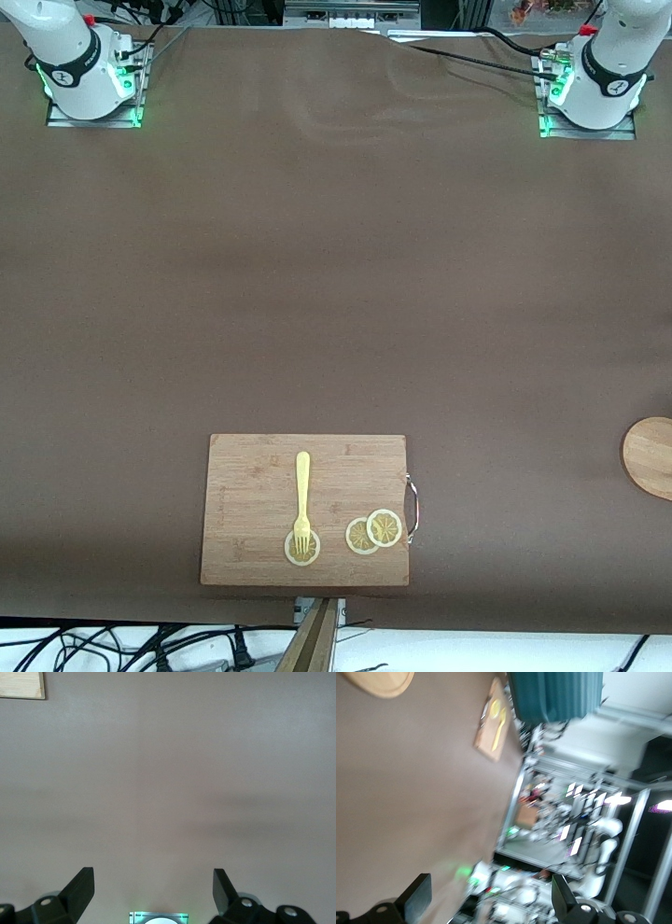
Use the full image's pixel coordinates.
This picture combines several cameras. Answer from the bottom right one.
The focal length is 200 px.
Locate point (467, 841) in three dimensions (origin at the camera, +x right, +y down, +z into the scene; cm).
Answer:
(-18.7, 20.4, 99.8)

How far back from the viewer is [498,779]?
123.6 centimetres

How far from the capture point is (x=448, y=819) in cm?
67.6

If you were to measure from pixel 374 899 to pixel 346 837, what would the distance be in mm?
192

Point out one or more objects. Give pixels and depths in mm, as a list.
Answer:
- cup [556,695]: 165 mm

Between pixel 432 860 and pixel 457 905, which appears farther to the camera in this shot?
pixel 457 905

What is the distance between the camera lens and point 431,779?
49.5 centimetres

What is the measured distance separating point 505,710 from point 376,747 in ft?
2.25

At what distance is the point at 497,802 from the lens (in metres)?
1.43

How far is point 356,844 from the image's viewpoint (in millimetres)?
330

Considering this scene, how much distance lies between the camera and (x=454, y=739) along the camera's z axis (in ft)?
1.79

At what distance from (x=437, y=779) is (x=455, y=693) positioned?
21.2cm

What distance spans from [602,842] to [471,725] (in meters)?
0.99

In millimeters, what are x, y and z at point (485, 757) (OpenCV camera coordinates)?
(-87, -180, 854)

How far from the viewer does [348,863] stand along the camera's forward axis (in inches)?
12.89

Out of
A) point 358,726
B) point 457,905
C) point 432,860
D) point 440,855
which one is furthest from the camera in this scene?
point 457,905

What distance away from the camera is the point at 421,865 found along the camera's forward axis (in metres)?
0.59

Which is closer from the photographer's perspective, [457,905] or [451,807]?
[451,807]
